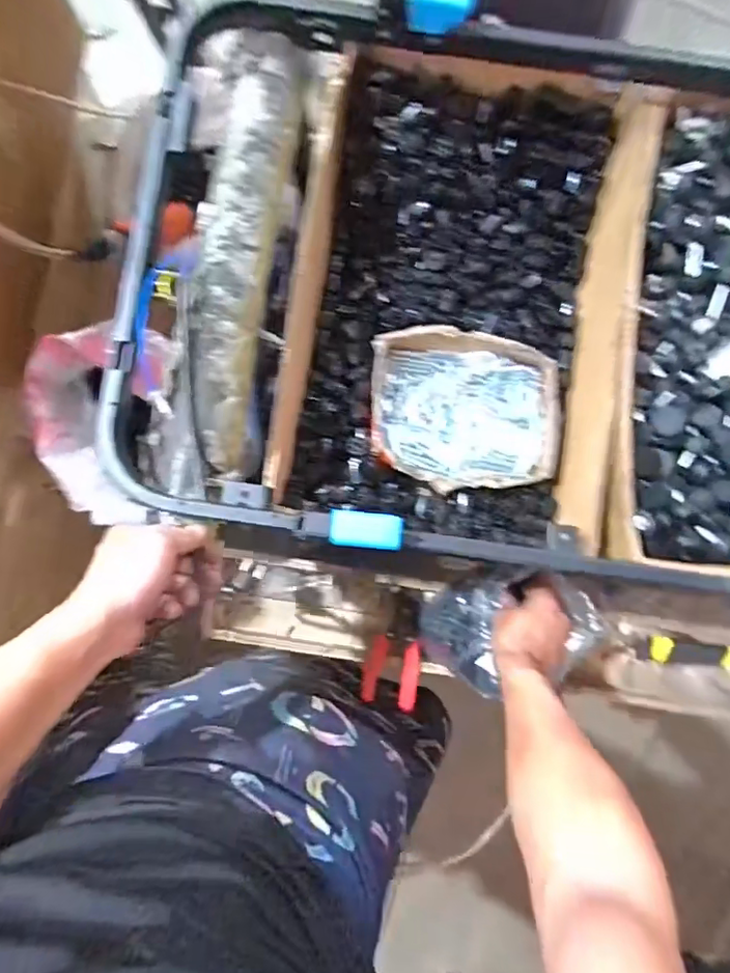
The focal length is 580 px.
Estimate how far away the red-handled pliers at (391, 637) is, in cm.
78.6
